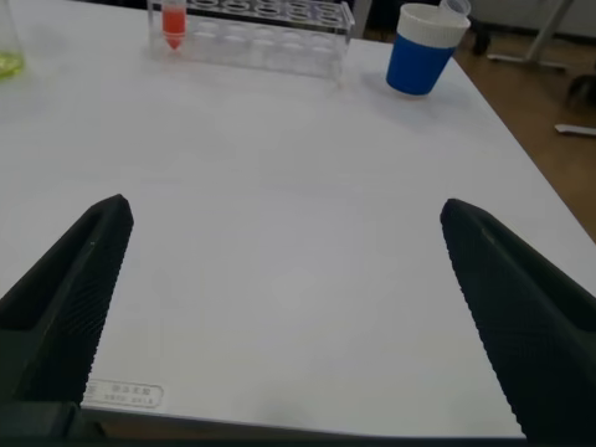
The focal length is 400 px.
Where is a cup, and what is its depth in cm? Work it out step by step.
Location: (431, 25)
Edges: (397, 38), (454, 50)
Apparent size = √((454 − 397)² + (50 − 38)²) = 58 px
True size ≈ 6.5 cm
Depth = focal length × true size / apparent size = 400 × 6.5 / 58 = 44.8 cm
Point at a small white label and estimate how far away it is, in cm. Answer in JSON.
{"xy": [139, 396], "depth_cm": 21.4}
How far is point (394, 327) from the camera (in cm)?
26.4
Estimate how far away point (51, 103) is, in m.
0.404
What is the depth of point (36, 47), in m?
0.488
